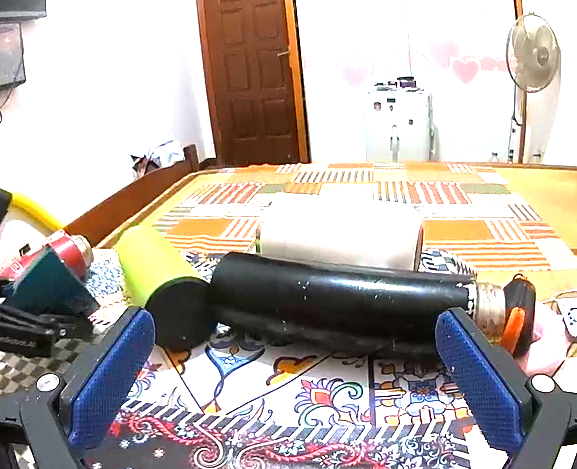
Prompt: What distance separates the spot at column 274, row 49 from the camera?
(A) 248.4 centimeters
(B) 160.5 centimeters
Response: A

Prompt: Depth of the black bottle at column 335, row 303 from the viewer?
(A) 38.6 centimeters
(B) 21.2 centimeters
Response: B

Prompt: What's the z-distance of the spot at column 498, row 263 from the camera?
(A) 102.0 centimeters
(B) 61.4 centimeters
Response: B

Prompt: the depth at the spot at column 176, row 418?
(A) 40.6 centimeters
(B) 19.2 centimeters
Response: B

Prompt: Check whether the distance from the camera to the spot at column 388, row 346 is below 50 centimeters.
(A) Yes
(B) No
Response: A

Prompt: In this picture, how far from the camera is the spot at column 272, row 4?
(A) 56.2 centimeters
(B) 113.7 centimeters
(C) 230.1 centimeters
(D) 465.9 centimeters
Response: C

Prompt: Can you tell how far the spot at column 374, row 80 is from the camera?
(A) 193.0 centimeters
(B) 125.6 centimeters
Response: A

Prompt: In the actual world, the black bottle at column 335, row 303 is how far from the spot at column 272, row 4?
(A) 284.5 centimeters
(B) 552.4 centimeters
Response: A

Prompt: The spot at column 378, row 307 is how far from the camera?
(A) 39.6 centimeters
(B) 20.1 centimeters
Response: B

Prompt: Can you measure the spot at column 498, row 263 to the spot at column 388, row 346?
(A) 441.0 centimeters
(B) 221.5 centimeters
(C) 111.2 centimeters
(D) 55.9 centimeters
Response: D

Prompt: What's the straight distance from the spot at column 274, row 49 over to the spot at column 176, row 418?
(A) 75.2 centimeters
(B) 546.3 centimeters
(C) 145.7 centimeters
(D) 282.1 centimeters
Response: D

